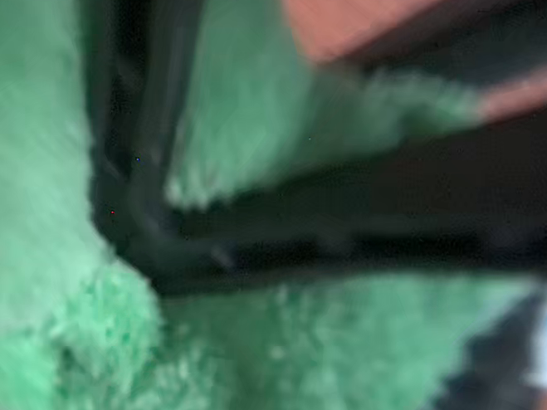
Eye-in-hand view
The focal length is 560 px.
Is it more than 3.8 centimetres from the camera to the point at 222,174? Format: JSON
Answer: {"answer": true}
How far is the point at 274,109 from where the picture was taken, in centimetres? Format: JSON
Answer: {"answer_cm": 7.1}
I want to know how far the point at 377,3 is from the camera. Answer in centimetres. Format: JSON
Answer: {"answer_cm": 19.6}
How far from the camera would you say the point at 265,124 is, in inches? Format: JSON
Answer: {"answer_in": 2.8}
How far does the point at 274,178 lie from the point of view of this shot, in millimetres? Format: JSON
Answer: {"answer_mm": 73}
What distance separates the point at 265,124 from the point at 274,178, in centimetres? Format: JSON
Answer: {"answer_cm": 0.6}
